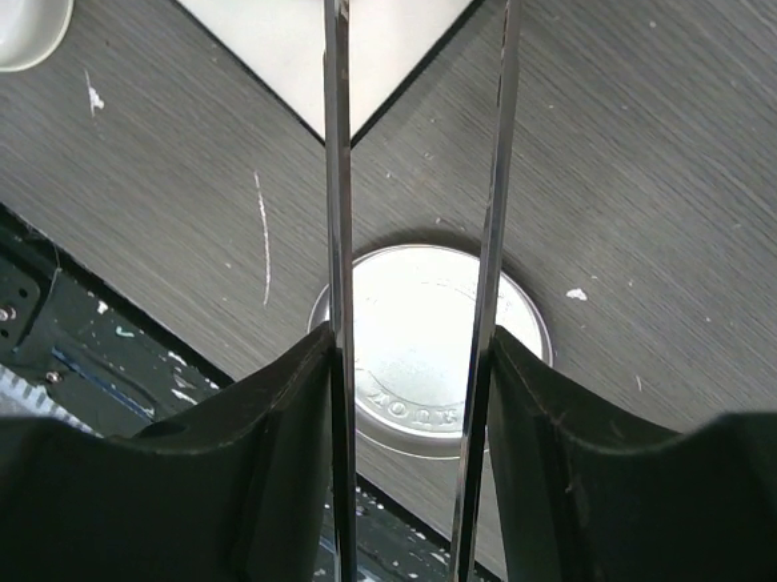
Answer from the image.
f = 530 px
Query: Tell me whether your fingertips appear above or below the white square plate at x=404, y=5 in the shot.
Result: below
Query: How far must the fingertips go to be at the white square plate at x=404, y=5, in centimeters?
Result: 15.1
